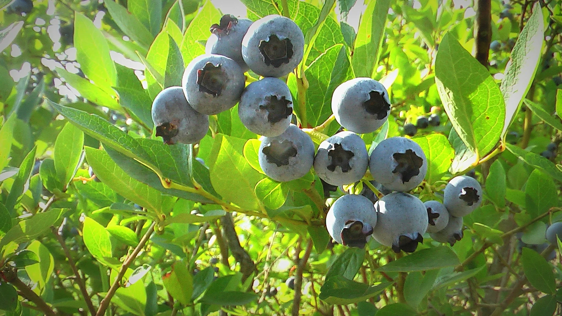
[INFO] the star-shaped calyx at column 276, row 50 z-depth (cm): 12.3
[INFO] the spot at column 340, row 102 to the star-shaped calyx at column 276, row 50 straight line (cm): 2.1
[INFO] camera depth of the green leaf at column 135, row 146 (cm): 13.2
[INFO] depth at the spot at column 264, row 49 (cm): 12.3
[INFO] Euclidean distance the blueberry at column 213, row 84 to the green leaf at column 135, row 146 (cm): 2.7
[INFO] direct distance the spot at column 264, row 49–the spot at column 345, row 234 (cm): 4.9
